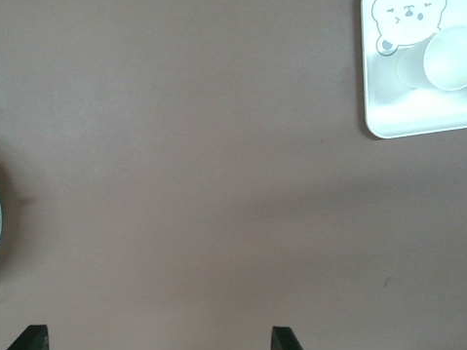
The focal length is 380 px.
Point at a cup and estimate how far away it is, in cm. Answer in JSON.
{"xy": [446, 62], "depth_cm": 48.5}
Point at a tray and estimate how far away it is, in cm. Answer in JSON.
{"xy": [408, 5], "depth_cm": 52.2}
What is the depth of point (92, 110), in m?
0.562
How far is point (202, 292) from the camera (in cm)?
61.9
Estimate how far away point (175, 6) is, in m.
0.530
